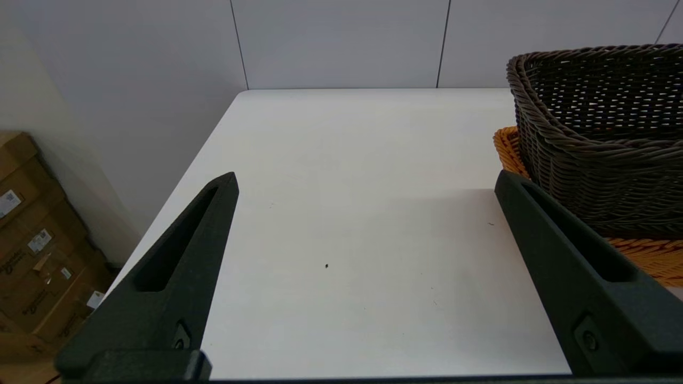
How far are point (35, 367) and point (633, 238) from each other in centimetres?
142.3

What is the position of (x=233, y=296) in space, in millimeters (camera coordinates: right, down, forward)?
(-111, 98, 336)

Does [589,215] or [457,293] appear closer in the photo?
[589,215]

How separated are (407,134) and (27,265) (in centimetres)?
103.1

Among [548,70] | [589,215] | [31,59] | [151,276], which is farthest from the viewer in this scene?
[31,59]

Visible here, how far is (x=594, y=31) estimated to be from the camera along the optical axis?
64.2 cm

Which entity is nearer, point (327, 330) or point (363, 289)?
point (327, 330)

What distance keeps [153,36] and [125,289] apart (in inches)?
29.02

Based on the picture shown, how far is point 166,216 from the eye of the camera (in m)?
0.418

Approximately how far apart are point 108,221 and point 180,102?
571mm

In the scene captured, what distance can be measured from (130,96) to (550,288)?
856 millimetres

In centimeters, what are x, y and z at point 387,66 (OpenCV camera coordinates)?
(8.2, -26.0, 68.8)

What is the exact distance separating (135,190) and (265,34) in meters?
0.563

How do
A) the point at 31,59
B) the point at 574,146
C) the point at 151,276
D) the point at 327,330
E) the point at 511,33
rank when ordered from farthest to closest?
1. the point at 31,59
2. the point at 511,33
3. the point at 327,330
4. the point at 574,146
5. the point at 151,276

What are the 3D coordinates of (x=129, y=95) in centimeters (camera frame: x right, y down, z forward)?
(-46.6, -21.7, 73.1)

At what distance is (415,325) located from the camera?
1.023ft

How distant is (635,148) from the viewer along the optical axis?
23.4 centimetres

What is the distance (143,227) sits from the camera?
3.290 ft

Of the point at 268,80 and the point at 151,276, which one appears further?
the point at 268,80

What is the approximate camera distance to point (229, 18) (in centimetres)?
63.1

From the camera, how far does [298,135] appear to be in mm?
575

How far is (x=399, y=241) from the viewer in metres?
0.390

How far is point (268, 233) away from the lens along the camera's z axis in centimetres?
40.2
